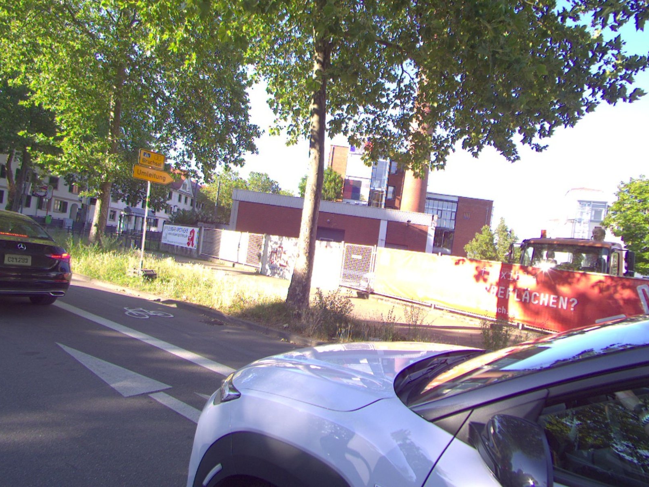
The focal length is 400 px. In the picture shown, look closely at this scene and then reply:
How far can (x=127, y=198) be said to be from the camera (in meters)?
59.7

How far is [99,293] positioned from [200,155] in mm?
10889

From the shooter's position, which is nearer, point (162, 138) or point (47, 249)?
point (47, 249)

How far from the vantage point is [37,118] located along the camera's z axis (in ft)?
106

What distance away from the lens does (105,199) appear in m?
16.0

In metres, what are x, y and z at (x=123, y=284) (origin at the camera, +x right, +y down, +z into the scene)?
(-5.06, 1.00, 10.09)

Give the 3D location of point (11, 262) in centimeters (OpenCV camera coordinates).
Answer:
(-435, 26, 559)

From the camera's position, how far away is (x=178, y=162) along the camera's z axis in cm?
1992

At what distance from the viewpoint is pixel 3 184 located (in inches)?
1949

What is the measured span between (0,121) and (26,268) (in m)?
30.0

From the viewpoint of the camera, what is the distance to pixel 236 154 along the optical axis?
20.1m

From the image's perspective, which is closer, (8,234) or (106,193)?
(8,234)

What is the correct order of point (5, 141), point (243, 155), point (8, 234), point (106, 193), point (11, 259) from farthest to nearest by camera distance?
1. point (5, 141)
2. point (243, 155)
3. point (106, 193)
4. point (8, 234)
5. point (11, 259)

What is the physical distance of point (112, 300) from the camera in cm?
825

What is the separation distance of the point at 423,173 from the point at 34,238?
26.8 feet

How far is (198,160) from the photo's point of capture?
69.3ft

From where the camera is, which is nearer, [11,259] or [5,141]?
[11,259]

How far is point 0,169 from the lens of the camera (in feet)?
161

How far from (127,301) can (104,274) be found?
3.23 m

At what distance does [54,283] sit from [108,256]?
7.51 meters

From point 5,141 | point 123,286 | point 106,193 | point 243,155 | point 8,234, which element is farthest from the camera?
point 5,141

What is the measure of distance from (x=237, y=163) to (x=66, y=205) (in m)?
51.2

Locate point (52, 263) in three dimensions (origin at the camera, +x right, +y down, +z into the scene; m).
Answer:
(-4.06, 0.29, 6.02)
